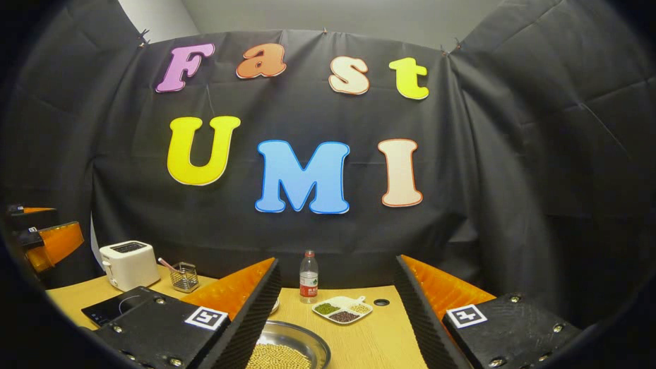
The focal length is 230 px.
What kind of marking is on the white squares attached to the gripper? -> Black-and-white fiducial-style patterns
Say the depth of the bottle at column 308, row 275. Say it as you would aloud. -> Twenty-six inches.
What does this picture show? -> A gripper with orange and black fingers reaches over a wooden table holding a bottle, a white toaster-like appliance, a divided dish and a metal bowl, in front of a black curtain decorated with colourful letters.
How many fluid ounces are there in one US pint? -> 16 fluid ounces
how far is it point column 251, row 76 to the bottle at column 308, row 275
Say it as you would aloud. -> Thirty-seven inches.
